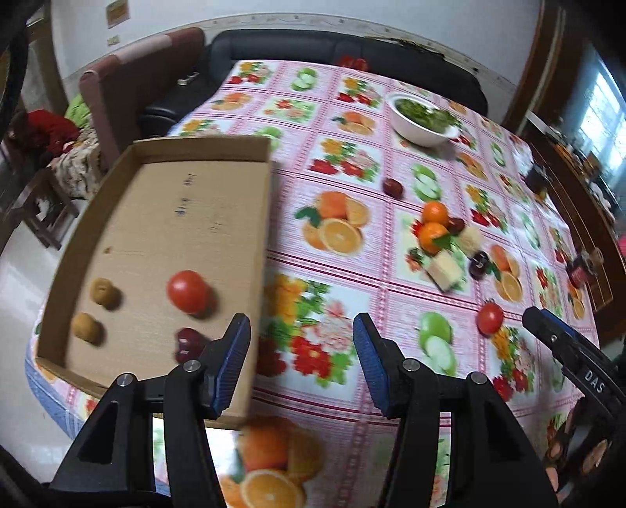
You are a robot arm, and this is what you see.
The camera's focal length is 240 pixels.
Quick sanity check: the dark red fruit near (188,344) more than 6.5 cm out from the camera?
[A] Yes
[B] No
[A] Yes
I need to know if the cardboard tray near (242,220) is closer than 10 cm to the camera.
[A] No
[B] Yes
[A] No
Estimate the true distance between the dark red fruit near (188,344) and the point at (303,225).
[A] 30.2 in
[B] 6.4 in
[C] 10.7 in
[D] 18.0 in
[B] 6.4 in
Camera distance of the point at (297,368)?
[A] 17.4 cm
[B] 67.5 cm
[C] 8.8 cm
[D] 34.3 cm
[A] 17.4 cm
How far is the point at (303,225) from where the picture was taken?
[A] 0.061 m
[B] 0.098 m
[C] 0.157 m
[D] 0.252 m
[D] 0.252 m
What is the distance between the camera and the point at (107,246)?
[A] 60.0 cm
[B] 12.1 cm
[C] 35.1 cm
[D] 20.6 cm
[D] 20.6 cm
